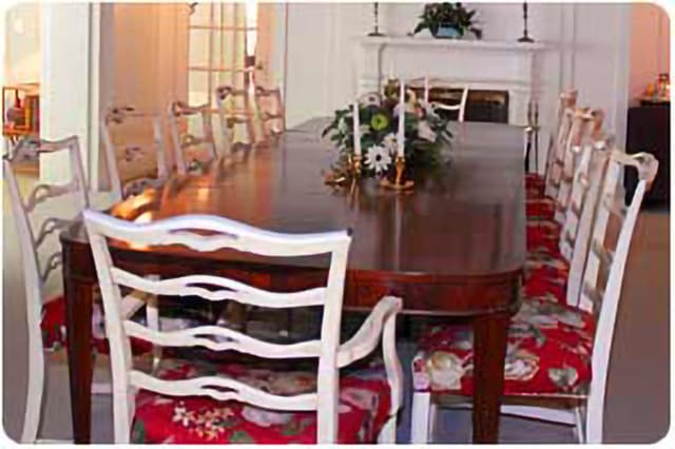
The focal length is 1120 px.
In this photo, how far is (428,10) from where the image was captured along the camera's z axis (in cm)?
809

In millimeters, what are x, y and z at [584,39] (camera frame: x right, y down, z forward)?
(1768, -1323, 8016)

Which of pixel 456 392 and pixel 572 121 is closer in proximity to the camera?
pixel 456 392

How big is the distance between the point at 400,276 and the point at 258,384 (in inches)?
13.6

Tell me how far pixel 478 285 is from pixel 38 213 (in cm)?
510

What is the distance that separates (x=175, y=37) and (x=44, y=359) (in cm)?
652

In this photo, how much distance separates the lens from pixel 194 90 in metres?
9.50

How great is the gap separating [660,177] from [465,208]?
5615mm

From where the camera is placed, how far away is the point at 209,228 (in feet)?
6.06

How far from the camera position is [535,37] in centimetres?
805

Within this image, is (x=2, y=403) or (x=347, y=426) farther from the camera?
(x=2, y=403)

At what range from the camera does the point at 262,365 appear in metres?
2.32

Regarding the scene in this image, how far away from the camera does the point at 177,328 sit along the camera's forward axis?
2.72 metres

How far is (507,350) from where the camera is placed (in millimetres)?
2566

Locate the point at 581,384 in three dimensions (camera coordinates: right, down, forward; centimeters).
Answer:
(57, 37, 260)

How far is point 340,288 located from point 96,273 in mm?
598

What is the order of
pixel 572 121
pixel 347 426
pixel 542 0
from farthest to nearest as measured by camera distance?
pixel 542 0, pixel 572 121, pixel 347 426

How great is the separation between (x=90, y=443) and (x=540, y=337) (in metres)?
1.08

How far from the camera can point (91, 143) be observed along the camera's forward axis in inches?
285

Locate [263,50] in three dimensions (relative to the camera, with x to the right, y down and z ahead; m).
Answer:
(-0.59, -1.39, 8.93)

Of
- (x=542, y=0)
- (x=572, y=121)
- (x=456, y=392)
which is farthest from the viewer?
(x=542, y=0)

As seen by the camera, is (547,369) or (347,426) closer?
(347,426)

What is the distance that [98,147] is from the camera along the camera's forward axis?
24.0 ft
